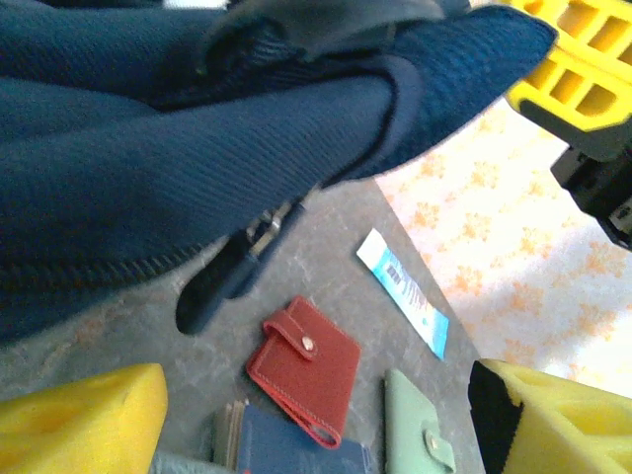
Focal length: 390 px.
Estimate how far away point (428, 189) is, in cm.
73.3
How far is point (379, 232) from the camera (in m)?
0.59
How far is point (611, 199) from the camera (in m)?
0.17
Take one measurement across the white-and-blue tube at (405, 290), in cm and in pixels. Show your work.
Physical span ≈ 18.1 cm
Opposite edges: (365, 239), (446, 342)
Apparent span = √((446 - 365)² + (342 - 239)²) = 131 px
